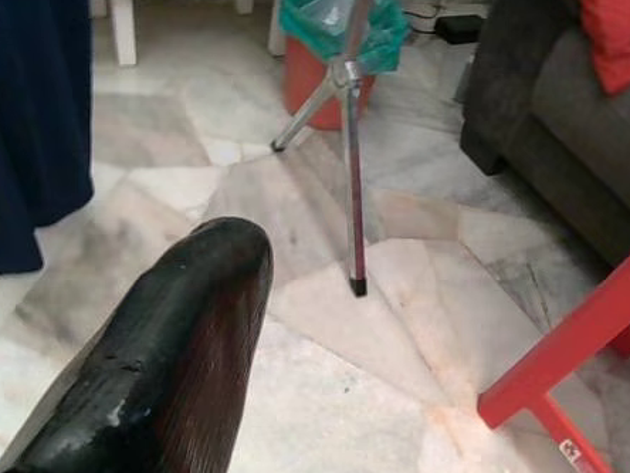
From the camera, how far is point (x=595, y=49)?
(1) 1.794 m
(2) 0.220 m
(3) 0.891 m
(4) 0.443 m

3

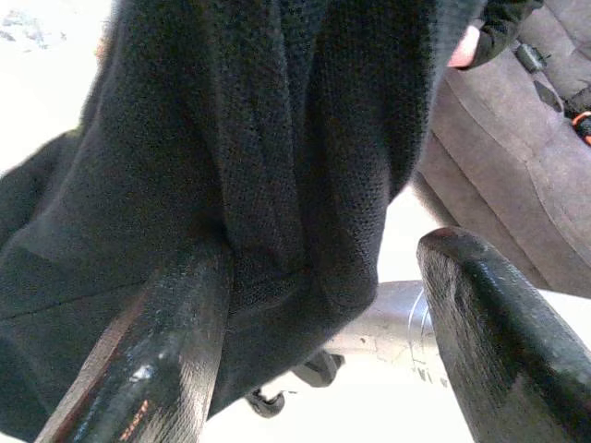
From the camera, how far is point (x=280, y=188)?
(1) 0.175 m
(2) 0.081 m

2

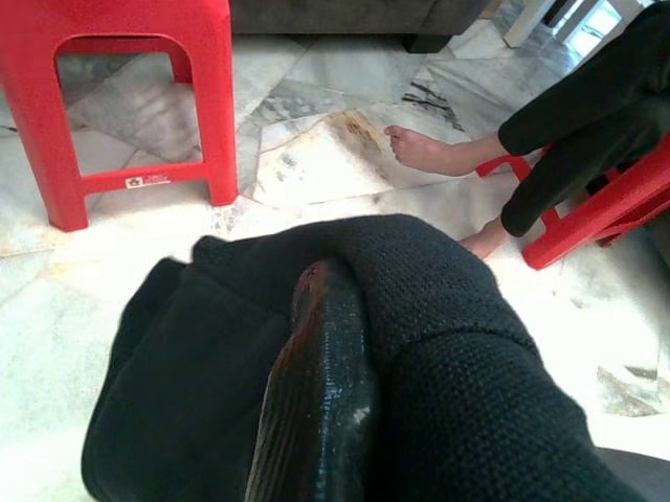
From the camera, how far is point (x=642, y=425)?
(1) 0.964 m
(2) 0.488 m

1

